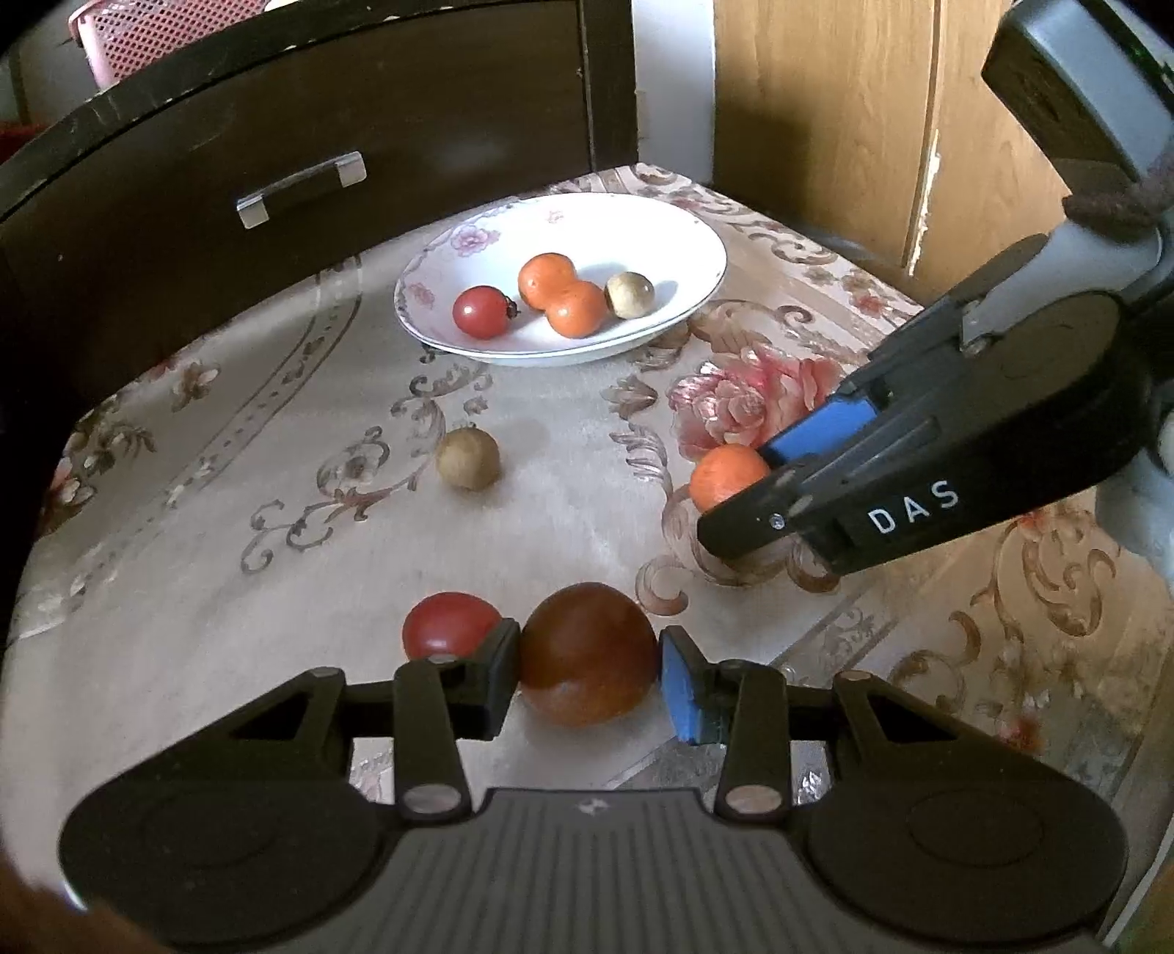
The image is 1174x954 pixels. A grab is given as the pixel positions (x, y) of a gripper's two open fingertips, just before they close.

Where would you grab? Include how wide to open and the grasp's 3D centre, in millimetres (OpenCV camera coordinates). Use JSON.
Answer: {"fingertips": [[419, 489], [525, 455]], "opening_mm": 47, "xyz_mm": [-50, -16, 227]}

